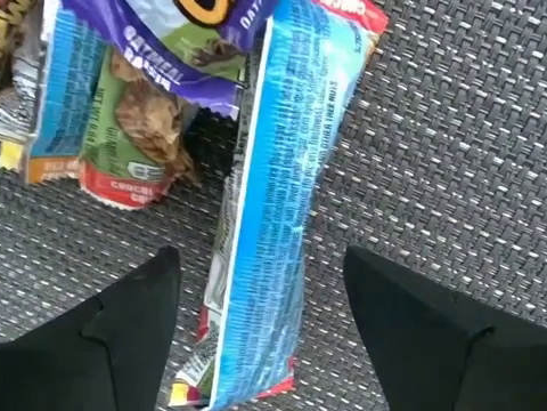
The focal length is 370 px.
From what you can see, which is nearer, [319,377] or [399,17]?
[399,17]

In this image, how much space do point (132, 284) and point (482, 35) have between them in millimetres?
110

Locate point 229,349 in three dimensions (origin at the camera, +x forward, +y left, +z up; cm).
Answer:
(9.4, 1.1, -3.7)

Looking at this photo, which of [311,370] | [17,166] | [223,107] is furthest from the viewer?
[311,370]

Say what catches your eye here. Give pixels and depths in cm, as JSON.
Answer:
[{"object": "blue granola bar", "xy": [272, 230], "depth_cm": 8.5}]

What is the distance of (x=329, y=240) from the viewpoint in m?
0.119

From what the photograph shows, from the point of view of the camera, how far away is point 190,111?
93 mm

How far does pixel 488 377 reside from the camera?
5.8cm

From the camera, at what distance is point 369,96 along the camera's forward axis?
10.9 centimetres

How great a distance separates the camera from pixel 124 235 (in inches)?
4.78

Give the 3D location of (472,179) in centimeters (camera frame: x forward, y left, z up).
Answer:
(11.3, -5.7, 0.7)

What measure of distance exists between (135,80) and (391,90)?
7.0 cm

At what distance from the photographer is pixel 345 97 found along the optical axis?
0.083m

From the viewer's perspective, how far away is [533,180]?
112 millimetres

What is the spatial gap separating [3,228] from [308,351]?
0.379 ft

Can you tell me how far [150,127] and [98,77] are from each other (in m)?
0.022

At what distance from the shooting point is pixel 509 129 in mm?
110
